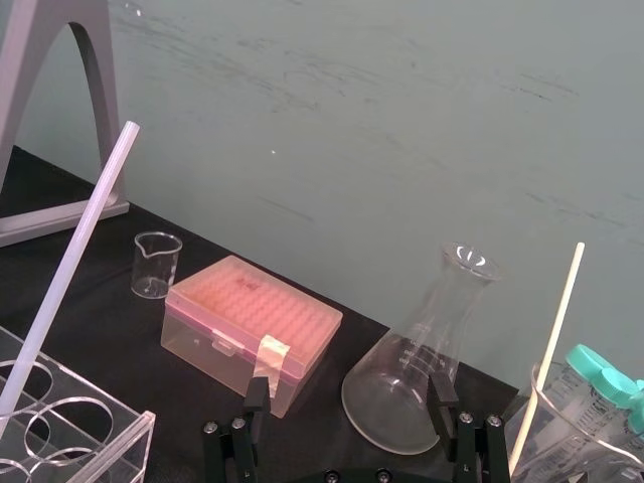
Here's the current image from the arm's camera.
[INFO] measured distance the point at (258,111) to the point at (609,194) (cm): 56
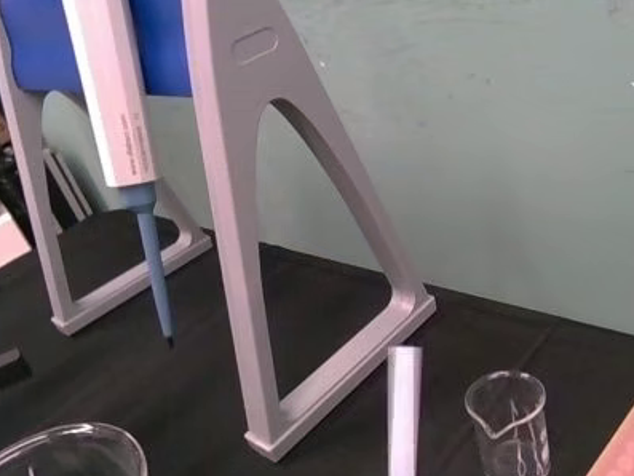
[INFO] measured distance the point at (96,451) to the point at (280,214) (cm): 82
